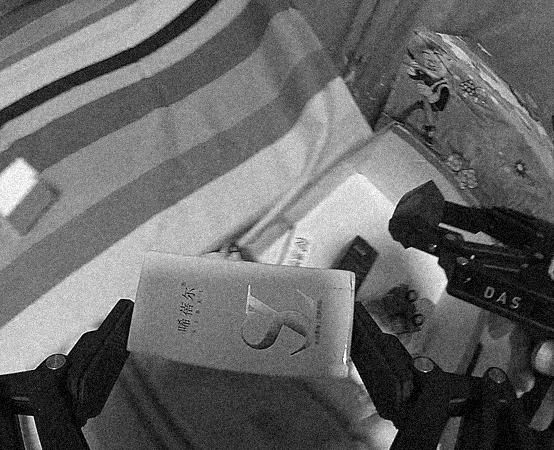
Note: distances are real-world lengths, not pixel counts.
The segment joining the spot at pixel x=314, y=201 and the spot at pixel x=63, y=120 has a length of 318mm.
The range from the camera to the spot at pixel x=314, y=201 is 378mm.
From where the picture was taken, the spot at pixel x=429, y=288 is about 387mm away.
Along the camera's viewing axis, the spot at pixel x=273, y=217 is 239mm out.
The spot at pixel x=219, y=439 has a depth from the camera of 95mm.
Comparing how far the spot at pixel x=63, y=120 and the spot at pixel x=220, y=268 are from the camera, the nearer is the spot at pixel x=220, y=268.
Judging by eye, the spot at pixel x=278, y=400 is 116mm from the camera.
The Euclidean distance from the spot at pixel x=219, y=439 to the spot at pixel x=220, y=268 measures 75mm.
